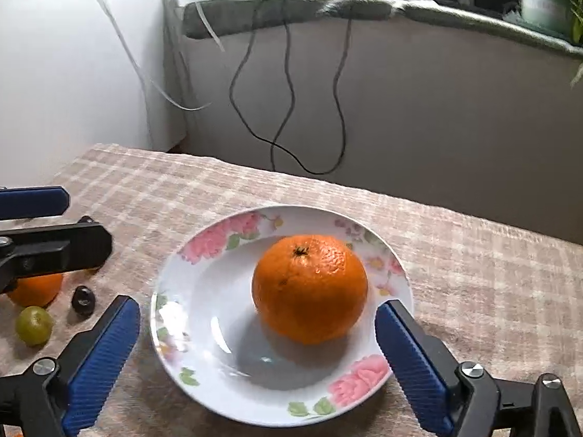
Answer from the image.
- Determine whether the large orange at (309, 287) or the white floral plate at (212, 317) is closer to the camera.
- The large orange, it seems.
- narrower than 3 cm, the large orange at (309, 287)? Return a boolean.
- False
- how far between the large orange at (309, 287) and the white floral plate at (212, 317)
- I'd say 8.5 cm.
